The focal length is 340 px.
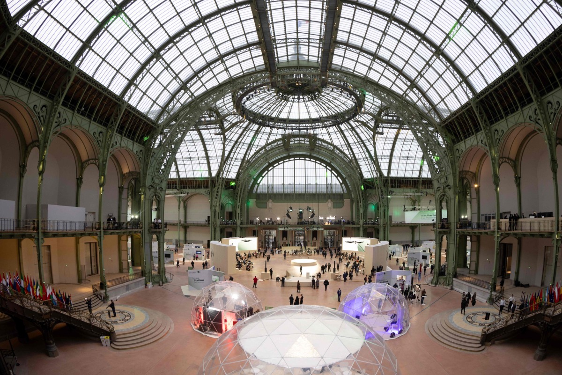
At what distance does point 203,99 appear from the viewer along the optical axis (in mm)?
32281

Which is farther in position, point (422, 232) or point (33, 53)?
point (422, 232)

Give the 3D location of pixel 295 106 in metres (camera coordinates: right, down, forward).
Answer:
(2.11, -11.91, 49.62)

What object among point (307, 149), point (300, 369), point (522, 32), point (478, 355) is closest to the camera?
point (300, 369)

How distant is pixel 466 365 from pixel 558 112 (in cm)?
1541

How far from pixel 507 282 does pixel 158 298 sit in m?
28.2

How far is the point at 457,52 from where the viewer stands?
83.5 ft

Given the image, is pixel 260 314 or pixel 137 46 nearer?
pixel 260 314

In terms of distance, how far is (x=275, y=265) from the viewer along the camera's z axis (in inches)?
1710

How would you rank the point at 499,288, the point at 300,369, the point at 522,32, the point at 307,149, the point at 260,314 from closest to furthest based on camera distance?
the point at 300,369
the point at 260,314
the point at 522,32
the point at 499,288
the point at 307,149

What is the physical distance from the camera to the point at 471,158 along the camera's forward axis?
32406 mm

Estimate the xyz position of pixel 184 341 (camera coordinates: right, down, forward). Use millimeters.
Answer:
(-5297, 8506, 18469)

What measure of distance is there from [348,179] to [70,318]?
52.4 m

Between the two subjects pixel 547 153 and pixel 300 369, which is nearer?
pixel 300 369

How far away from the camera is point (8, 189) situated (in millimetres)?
21547

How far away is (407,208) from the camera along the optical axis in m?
60.8

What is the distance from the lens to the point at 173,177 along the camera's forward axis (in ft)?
197

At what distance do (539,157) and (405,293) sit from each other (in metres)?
14.7

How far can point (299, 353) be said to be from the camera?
10.3 m

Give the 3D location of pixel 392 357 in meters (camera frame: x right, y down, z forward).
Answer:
(3.93, 6.00, 11.80)

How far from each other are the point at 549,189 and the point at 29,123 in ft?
118

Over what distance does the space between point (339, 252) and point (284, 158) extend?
21489 mm

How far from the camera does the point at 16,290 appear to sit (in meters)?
17.6
